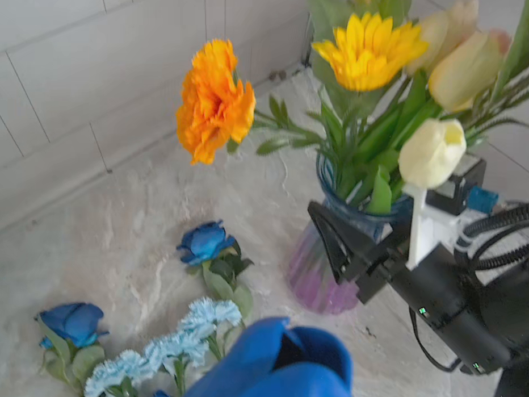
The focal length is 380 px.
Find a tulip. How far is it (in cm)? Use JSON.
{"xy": [431, 154], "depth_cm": 22.7}
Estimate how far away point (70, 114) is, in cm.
50.5
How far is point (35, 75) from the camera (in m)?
0.444
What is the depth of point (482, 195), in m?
0.268
